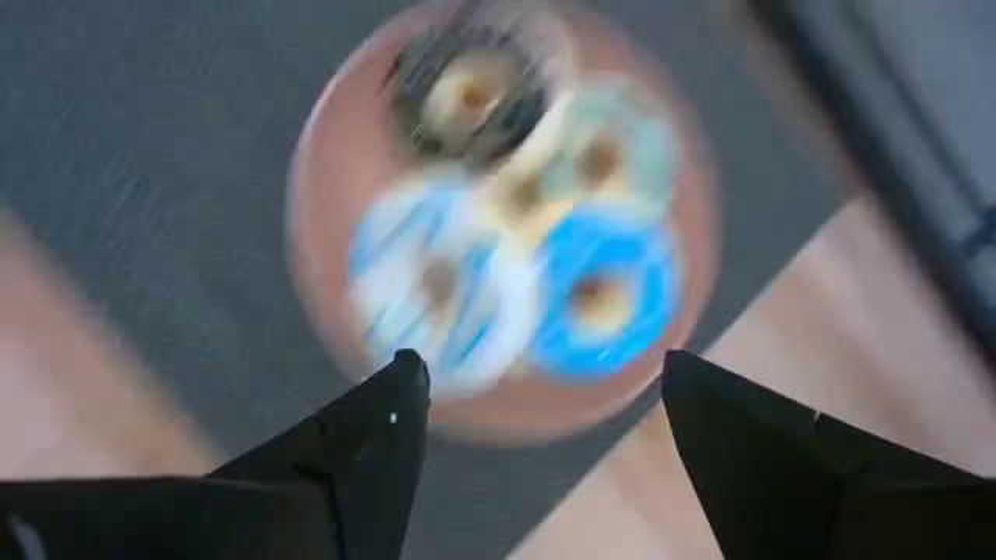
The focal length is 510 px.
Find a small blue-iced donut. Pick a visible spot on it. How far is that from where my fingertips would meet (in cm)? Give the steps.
Where the fingertips would meet: pixel (549, 369), depth ≈ 10.9 cm
Small blue-iced donut: pixel (607, 254), depth ≈ 20.1 cm
Forward = object depth - fingertip depth = 20.1 - 10.9 = 9.2 cm
Right of the fingertips ≈ 3.2 cm
Down from the fingertips ≈ -3.0 cm
Straight-line distance = sqrt(forward^2 + right^2 + down^2) = sqrt(9.2^2 + 3.2^2 + (-3.0)^2) = 10.2 cm
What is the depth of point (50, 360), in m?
0.196
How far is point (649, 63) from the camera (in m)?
0.290
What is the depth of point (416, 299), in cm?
19.5
